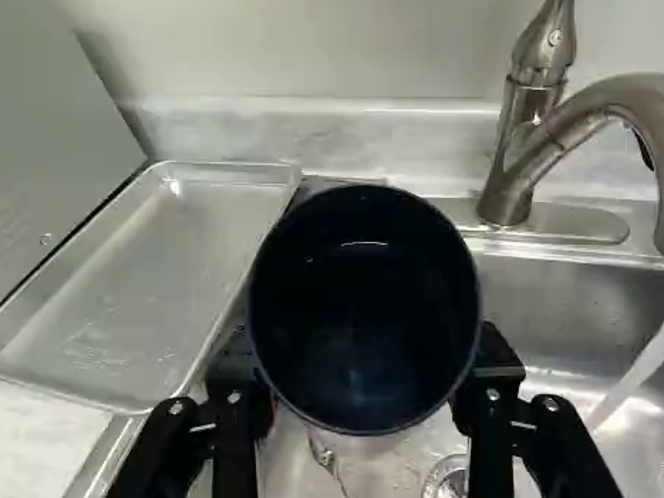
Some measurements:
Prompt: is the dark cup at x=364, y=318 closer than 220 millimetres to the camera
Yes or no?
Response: yes

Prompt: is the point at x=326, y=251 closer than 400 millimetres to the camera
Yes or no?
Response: yes

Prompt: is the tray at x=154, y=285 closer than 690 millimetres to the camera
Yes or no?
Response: yes

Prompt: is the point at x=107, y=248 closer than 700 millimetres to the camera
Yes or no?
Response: yes

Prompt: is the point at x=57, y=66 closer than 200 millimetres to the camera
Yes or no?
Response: no

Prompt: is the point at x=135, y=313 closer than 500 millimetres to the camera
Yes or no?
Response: yes

